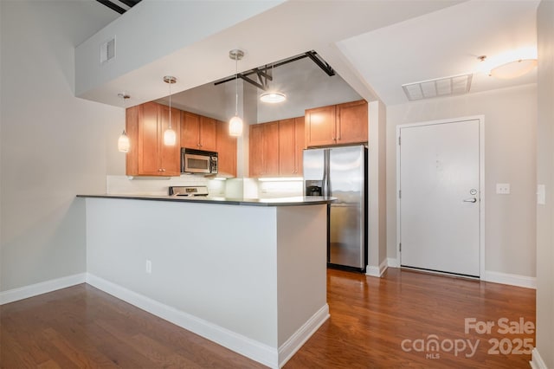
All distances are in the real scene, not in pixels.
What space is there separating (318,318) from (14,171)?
337cm

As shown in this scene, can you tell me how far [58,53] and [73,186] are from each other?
1550 mm

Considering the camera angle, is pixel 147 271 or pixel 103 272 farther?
pixel 103 272

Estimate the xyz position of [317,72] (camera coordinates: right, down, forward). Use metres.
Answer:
(0.67, -1.87, 4.45)

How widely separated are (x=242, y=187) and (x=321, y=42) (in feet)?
11.5

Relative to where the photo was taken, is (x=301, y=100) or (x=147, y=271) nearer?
(x=147, y=271)

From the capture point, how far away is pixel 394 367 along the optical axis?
1.75 meters

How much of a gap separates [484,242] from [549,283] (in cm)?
210

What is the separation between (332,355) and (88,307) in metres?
2.36

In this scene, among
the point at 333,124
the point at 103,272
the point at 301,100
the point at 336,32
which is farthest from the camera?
the point at 301,100

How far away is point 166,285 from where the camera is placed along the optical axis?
240cm

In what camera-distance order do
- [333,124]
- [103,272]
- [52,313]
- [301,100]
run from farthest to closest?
[301,100] → [333,124] → [103,272] → [52,313]

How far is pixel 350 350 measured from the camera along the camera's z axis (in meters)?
1.93

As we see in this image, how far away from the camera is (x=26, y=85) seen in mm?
2857

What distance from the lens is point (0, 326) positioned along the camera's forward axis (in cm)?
226

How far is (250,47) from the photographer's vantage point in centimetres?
210

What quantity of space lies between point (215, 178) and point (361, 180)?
283cm

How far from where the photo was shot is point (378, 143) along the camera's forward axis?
11.8ft

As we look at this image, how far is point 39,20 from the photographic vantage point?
9.68ft

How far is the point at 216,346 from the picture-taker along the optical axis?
1981 mm

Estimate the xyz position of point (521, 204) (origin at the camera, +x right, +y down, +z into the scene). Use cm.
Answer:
(291, 24, 318)

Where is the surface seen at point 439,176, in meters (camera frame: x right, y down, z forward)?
(2.21, -0.11, 3.64)

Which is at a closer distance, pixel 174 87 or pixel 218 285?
pixel 218 285
